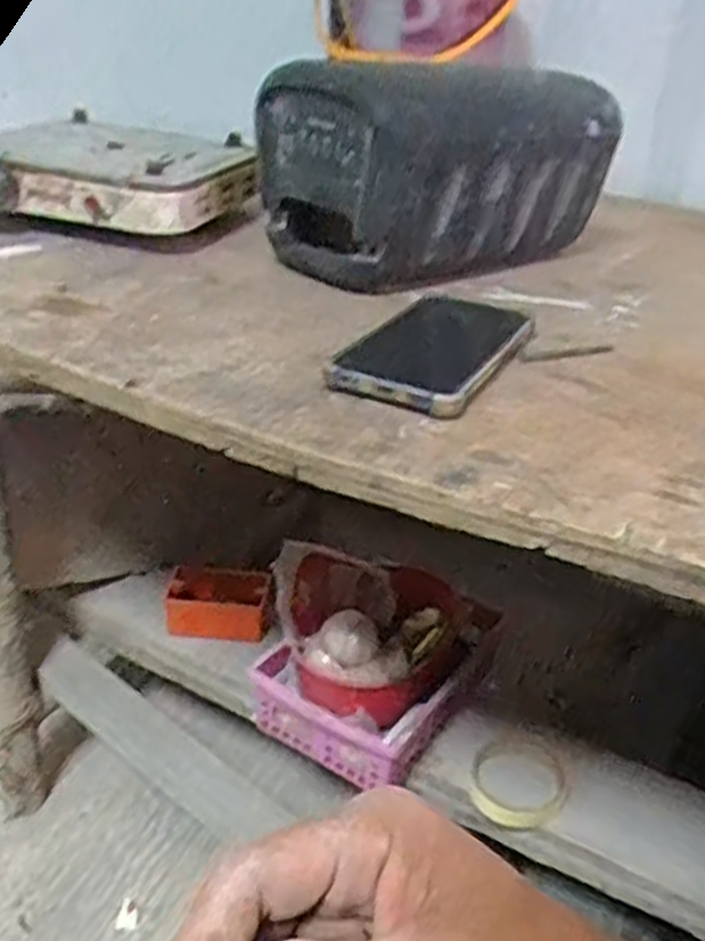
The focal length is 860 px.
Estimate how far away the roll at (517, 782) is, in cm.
77.1
